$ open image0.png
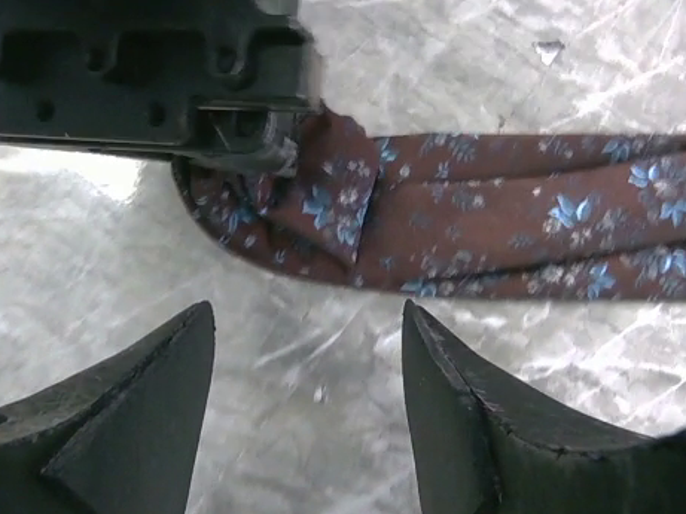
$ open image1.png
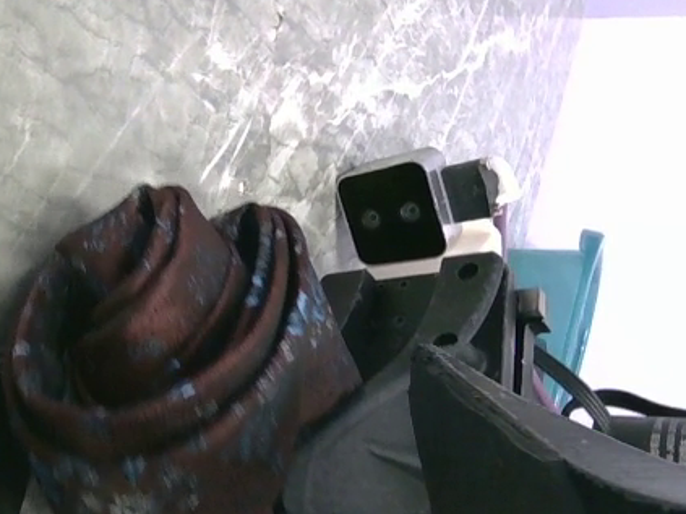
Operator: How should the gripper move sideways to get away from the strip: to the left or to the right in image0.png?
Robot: left
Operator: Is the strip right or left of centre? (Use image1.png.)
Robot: left
